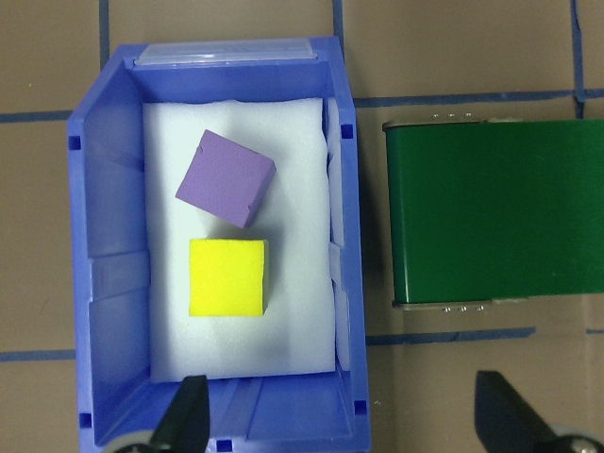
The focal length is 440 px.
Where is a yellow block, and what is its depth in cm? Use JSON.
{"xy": [227, 278], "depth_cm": 34.8}
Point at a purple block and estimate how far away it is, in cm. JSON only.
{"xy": [225, 178], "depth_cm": 35.3}
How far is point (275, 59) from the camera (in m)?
0.36
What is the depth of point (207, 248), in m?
0.35
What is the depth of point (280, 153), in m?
0.41
